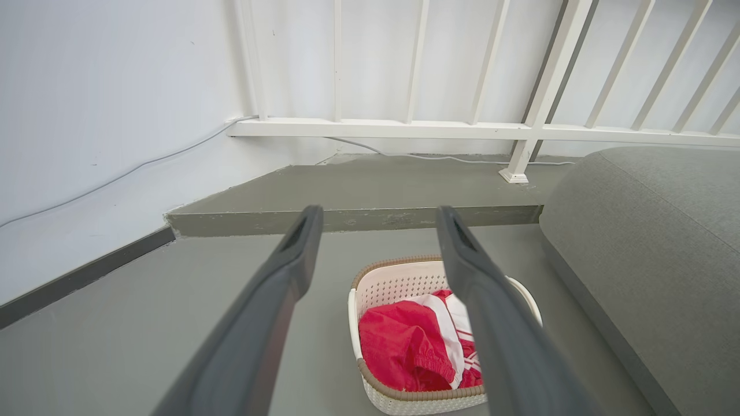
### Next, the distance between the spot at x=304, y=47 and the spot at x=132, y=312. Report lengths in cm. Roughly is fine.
Estimated: 76 cm.

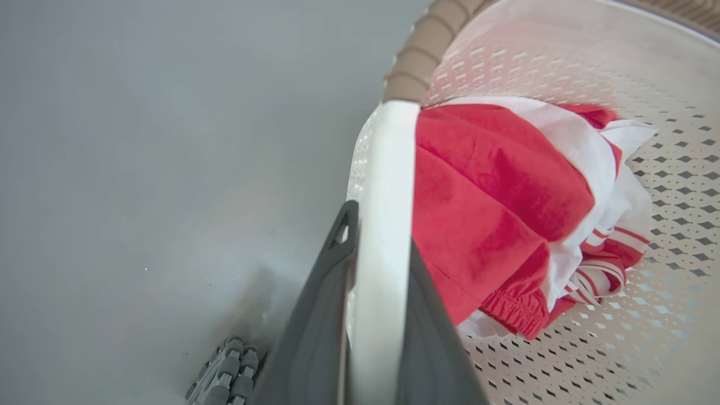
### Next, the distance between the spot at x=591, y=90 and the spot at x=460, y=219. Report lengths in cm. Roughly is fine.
Estimated: 12 cm.

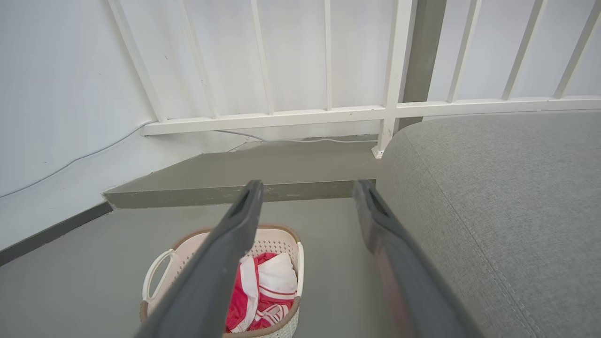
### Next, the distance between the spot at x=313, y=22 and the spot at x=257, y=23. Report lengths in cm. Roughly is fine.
Estimated: 30 cm.

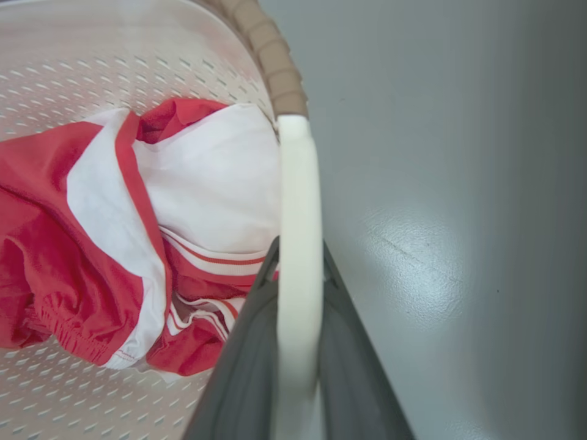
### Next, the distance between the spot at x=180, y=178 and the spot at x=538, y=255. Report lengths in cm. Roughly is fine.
Estimated: 24 cm.

